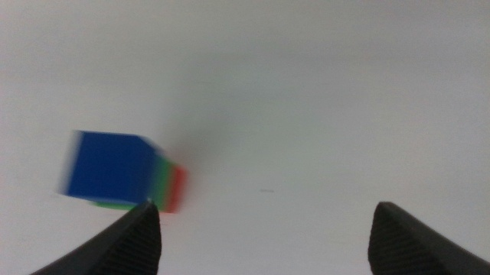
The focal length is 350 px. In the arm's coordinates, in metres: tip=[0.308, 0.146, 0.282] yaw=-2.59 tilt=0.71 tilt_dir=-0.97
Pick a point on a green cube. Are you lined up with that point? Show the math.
Green cube: pixel (163, 182)
Spot straight below the gripper: (260, 256)
Offset right in the picture ≈ -0.093 m
Offset up in the picture ≈ 0.067 m
Picture right, in the arm's axes = (cos(yaw), sin(yaw)) = (cos(-2.59), sin(-2.59)) = (-0.852, -0.524)
Picture up, in the arm's axes = (-sin(yaw), cos(yaw)) = (0.524, -0.852)
Move = offset right * picture right + offset up * picture up = -0.093 * (-0.852, -0.524) + 0.067 * (0.524, -0.852) = (0.114, -0.008) m
Goal = tip + move = (0.308, 0.146) + (0.114, -0.008) = (0.422, 0.138) m
Distance to move = sqrt(0.114^2 + (-0.008)^2) = 0.114 m
Lined up (within 0.02 m)? 0.114 >= 0.02, so no
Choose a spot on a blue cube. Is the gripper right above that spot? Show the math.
Blue cube: pixel (107, 168)
Spot straight below the gripper: (260, 256)
Offset right in the picture ≈ -0.115 m
Offset up in the picture ≈ 0.059 m
Picture right, in the arm's axes = (cos(yaw), sin(yaw)) = (cos(-2.59), sin(-2.59)) = (-0.852, -0.524)
Picture up, in the arm's axes = (-sin(yaw), cos(yaw)) = (0.524, -0.852)
Move = offset right * picture right + offset up * picture up = -0.115 * (-0.852, -0.524) + 0.059 * (0.524, -0.852) = (0.129, 0.010) m
Goal = tip + move = (0.308, 0.146) + (0.129, 0.010) = (0.437, 0.156) m
Distance to move = sqrt(0.129^2 + 0.010^2) = 0.129 m
Lined up (within 0.02 m)? 0.129 >= 0.02, so no
